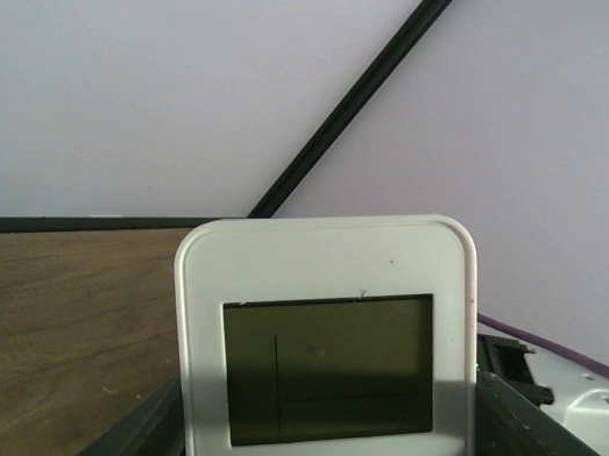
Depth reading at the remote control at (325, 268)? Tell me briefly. I'd say 8.2 cm.
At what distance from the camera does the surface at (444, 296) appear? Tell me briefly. It's 8.3 cm away.
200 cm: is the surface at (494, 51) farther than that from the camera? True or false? false
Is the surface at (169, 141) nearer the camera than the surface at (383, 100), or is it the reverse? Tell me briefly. The surface at (169, 141) is nearer the lens.
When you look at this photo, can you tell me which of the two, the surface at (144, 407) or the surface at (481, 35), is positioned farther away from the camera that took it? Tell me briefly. The surface at (481, 35) is the farther one.
